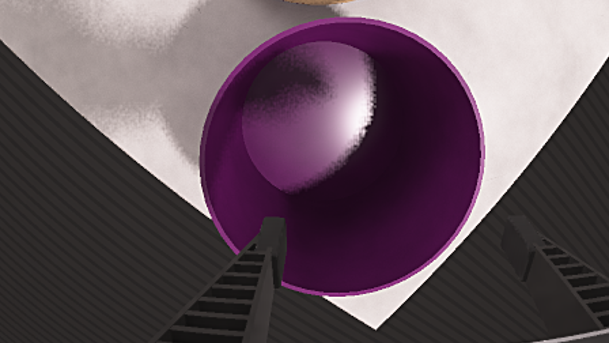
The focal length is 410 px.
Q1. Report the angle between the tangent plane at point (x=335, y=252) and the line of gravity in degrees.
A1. 2°.

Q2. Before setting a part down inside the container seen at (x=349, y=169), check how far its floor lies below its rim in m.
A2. 0.12 m.

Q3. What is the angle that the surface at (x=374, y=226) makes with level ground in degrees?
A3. 88°.

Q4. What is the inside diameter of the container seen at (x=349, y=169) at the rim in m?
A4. 0.13 m.

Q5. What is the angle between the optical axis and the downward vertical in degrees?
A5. 17°.

